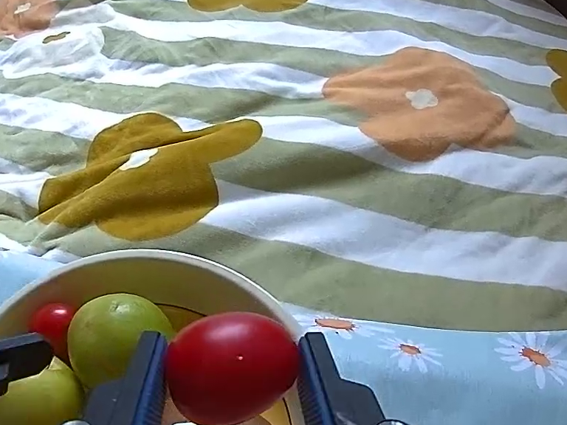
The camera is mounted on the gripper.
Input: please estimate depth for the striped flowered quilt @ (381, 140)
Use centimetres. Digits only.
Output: 53.8
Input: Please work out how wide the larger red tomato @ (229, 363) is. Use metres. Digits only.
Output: 0.032
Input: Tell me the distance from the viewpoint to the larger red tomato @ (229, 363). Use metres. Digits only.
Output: 0.101
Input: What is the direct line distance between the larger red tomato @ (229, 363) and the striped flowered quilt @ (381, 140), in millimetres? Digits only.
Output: 499
